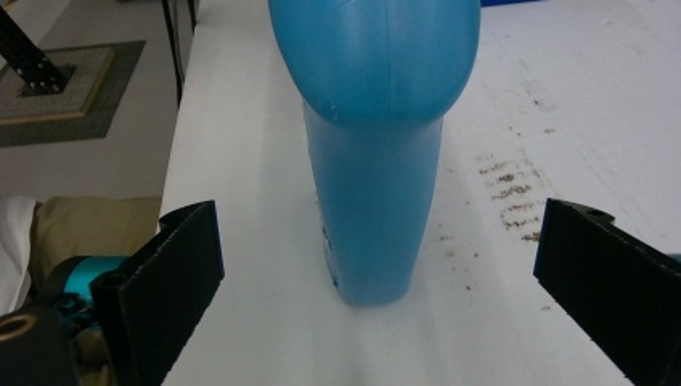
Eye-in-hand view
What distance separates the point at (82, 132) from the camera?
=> 1173 mm, roughly.
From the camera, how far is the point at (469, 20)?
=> The depth is 75 mm.
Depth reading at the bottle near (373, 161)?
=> 90 mm.
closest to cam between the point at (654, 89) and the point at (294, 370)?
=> The point at (294, 370) is closer.
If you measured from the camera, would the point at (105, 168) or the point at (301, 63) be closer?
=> Going with the point at (301, 63).
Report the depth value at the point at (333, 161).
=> Approximately 95 mm.
